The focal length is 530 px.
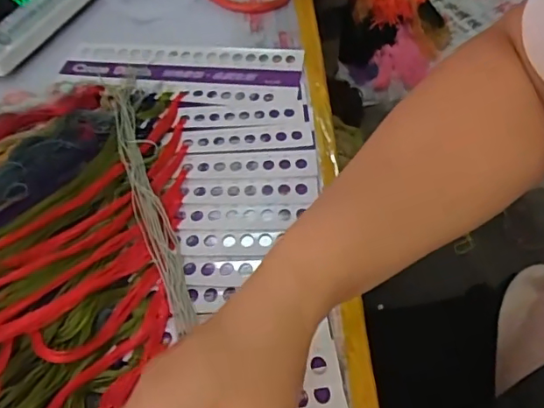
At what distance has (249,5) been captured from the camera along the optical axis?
57.9cm

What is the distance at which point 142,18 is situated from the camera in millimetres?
588

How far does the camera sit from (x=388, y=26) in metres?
1.42

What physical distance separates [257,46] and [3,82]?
0.26 meters

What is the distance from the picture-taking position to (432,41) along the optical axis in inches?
57.50

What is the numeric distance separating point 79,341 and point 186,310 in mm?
69

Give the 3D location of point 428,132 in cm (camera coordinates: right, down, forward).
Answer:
(9.0, -4.1, 30.2)

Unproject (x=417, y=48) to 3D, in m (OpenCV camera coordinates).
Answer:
(0.383, -0.409, 1.392)

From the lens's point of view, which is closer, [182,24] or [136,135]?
[136,135]

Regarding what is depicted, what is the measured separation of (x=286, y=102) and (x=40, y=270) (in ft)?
0.83

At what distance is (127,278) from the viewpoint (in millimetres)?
365

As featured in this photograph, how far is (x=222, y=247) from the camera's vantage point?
0.39m

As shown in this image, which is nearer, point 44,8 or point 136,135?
point 136,135

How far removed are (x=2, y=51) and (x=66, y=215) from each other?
0.23 m

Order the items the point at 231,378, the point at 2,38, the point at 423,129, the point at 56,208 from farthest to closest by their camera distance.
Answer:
the point at 2,38
the point at 56,208
the point at 423,129
the point at 231,378

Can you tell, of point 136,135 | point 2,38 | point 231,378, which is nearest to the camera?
point 231,378

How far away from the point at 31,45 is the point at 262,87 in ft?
0.79

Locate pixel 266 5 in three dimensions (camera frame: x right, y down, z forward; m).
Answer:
(-0.006, -0.217, 0.578)

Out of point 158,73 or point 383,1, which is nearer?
point 158,73

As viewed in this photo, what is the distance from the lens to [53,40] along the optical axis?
1.818 feet

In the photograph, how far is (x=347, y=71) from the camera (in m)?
1.39

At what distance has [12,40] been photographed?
51.2cm

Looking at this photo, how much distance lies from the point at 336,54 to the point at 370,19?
0.444ft
